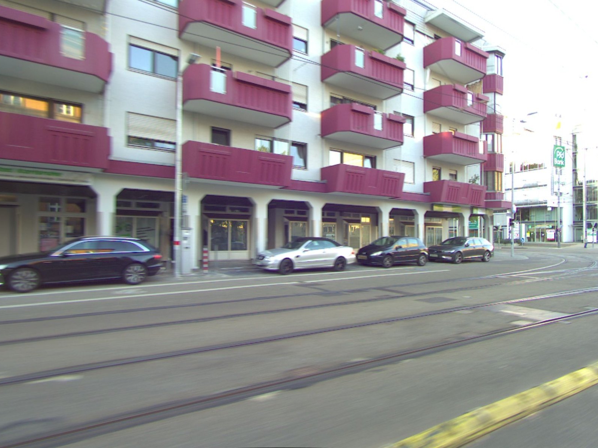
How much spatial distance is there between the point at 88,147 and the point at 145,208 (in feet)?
20.8

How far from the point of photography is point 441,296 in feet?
29.1

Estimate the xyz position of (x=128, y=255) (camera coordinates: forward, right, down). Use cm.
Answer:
(1110, -524, 94)

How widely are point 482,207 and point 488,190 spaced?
128 centimetres

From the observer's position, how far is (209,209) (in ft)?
63.5

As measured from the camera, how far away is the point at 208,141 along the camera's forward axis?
50.5 ft

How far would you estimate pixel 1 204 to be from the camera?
14.2 meters

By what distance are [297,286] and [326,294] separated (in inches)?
61.9

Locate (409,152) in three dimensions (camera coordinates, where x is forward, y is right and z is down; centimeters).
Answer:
(2293, 679, -423)

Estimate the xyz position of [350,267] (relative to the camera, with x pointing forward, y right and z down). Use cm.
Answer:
(1692, 233, 192)

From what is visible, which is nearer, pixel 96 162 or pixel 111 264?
pixel 111 264

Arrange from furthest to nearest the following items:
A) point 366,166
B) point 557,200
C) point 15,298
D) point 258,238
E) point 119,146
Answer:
point 557,200
point 366,166
point 258,238
point 119,146
point 15,298

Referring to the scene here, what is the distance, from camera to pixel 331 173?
17889mm

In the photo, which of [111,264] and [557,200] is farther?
[557,200]

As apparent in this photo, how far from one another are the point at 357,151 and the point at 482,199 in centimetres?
1207

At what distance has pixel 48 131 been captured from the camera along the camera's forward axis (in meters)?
10.8

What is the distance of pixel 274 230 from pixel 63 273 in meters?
12.8

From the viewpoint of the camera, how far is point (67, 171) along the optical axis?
1218 cm

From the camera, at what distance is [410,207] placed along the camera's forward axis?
23.1 meters

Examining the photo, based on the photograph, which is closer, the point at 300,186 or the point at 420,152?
the point at 300,186

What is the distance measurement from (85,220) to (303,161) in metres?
10.4

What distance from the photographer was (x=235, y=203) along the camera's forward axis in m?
20.3

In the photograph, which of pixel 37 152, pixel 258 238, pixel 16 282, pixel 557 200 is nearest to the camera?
pixel 16 282
